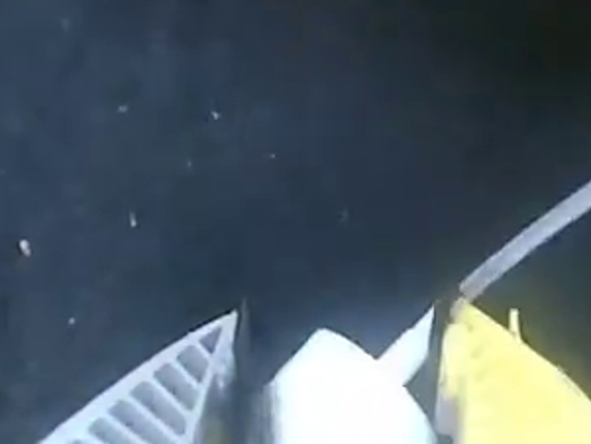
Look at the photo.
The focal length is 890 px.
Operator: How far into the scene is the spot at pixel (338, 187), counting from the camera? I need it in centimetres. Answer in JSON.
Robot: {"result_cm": 12.9}
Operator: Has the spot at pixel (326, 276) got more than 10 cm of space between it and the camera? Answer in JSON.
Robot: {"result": true}
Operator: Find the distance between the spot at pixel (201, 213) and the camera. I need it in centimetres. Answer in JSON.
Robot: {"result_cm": 12.7}
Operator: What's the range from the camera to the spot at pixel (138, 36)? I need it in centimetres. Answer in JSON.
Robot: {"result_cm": 12.2}
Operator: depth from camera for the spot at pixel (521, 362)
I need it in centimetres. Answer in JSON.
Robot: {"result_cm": 11.5}
